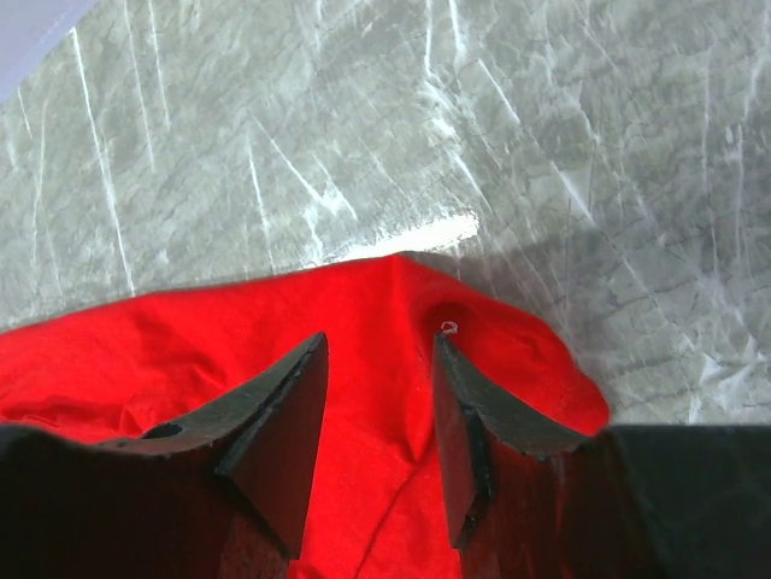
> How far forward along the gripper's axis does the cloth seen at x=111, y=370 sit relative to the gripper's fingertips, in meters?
0.067 meters
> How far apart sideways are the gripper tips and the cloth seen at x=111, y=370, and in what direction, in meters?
left 0.175 meters
